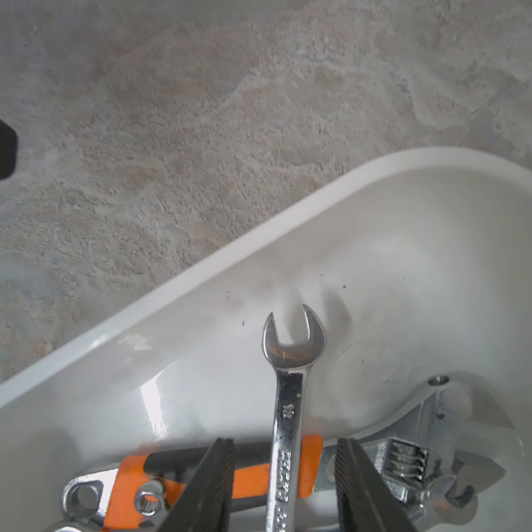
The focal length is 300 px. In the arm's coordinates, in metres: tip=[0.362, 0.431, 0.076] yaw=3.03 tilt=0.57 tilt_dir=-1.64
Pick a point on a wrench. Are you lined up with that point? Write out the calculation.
Wrench: at (292, 359)
Spot straight below the gripper: (292, 405)
Error right in the image: about 0.000 m
Error up in the image: about 0.019 m
Image right, in the arm's axes = (cos(yaw), sin(yaw)) = (cos(3.03), sin(3.03)) = (-0.994, 0.111)
Image up, in the arm's axes = (-sin(yaw), cos(yaw)) = (-0.111, -0.994)
Move = error right * image right + error up * image up = 0.000 * (-0.994, 0.111) + 0.019 * (-0.111, -0.994) = (-0.002, -0.019) m
Goal = tip + move = (0.362, 0.431) + (-0.002, -0.019) = (0.360, 0.412) m
Distance to move = sqrt((-0.002)^2 + (-0.019)^2) = 0.019 m
Lined up (within 0.02 m)? 0.019 < 0.02, so yes
